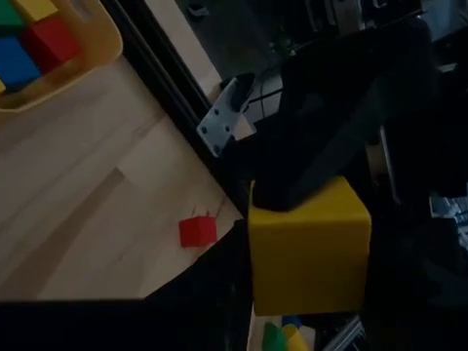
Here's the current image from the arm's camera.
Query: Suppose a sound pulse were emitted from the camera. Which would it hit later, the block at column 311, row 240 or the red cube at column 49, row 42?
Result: the red cube
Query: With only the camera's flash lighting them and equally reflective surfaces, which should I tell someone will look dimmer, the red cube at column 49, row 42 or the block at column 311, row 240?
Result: the red cube
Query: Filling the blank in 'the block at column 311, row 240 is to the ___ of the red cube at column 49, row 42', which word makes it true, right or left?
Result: right
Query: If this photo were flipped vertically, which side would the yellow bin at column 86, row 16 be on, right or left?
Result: left
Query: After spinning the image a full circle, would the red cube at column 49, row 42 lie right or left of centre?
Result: left
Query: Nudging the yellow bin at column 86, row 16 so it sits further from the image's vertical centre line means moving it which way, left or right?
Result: left
